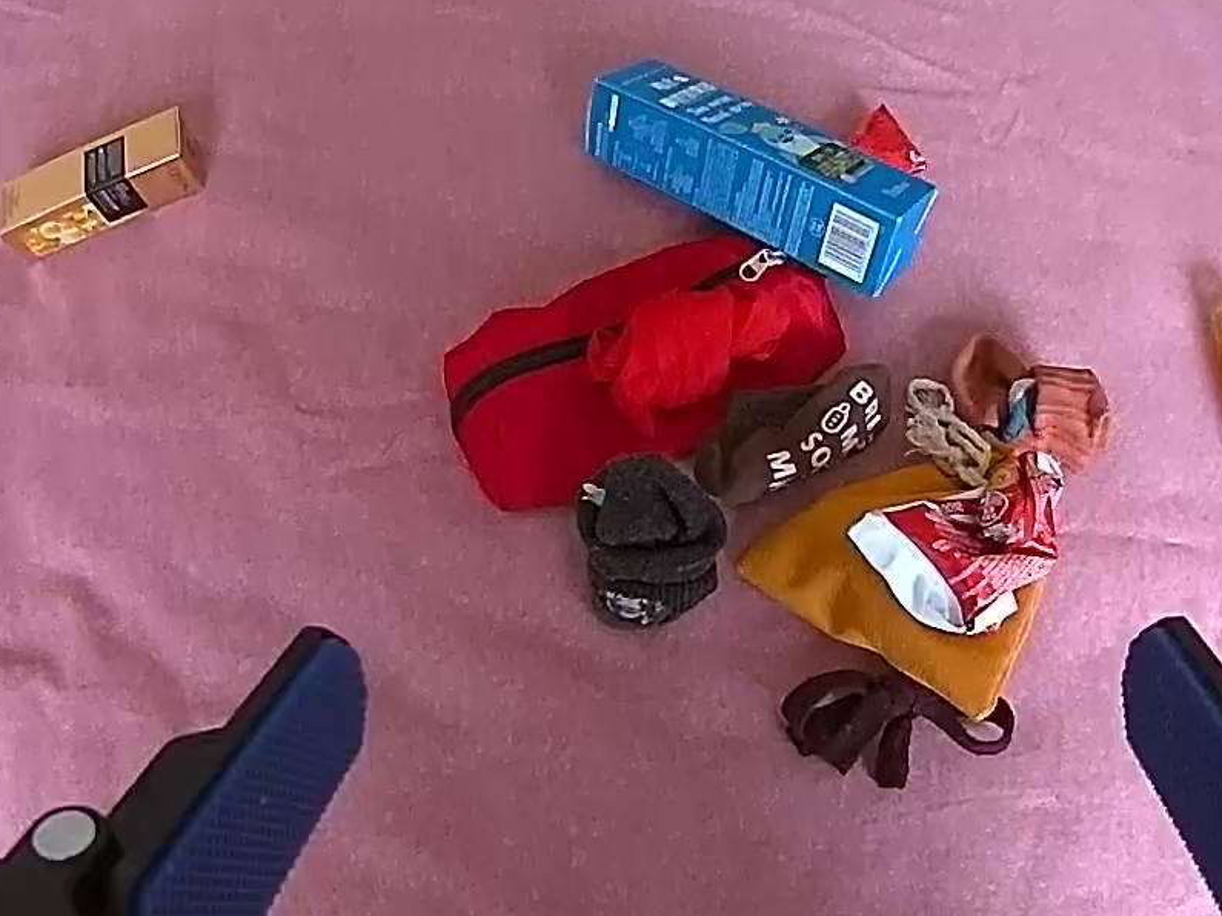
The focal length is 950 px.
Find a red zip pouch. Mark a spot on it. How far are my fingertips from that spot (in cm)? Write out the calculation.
Where the fingertips would meet: pixel (742, 617), depth ~ 13.1 cm
Red zip pouch: pixel (538, 415), depth ~ 39.3 cm
Forward = object depth - fingertip depth = 39.3 - 13.1 = 26.2 cm
Right of the fingertips ~ -8.6 cm
Down from the fingertips ~ -1.6 cm
Straight-line distance = sqrt(forward**2 + right**2 + down**2) = sqrt(26.2**2 + (-8.6)**2 + (-1.6)**2) = 27.6 cm
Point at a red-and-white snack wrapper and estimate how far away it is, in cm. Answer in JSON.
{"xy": [956, 561], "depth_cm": 34.7}
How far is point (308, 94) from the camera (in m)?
0.49
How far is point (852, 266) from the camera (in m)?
0.43
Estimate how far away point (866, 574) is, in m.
0.37
